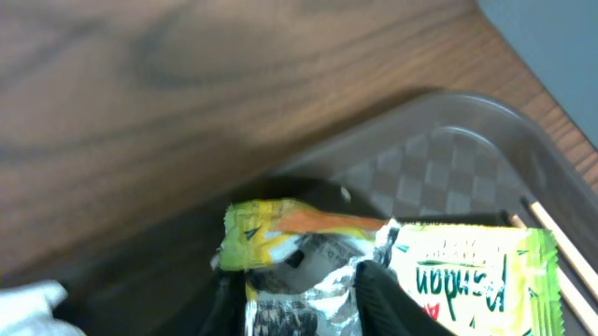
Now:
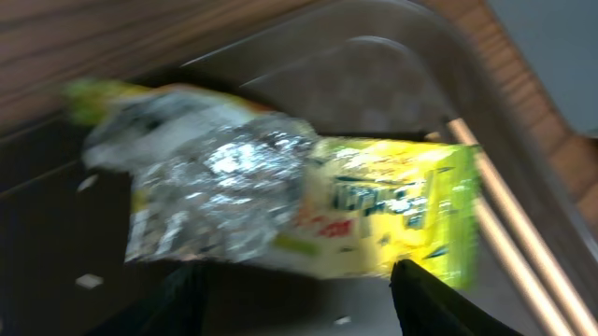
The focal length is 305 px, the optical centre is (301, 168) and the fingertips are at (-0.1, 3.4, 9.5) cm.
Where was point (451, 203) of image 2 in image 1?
[532, 286]
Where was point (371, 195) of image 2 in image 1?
[454, 278]
